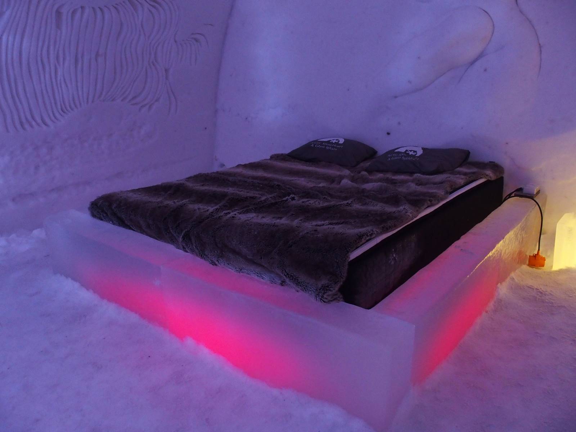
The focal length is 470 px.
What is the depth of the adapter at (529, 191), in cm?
345.2
